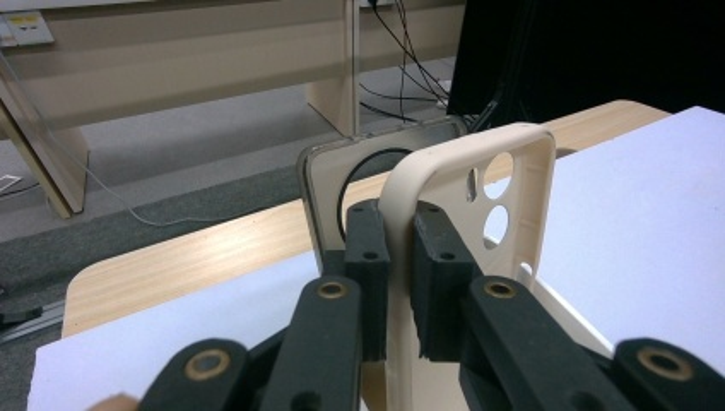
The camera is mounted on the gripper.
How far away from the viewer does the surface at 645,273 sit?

29.3 cm

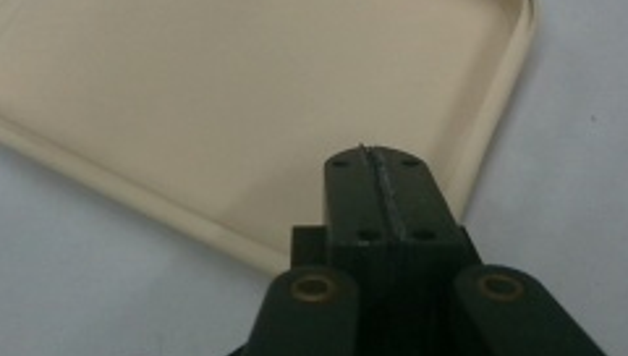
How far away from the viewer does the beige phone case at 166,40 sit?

13.3 cm

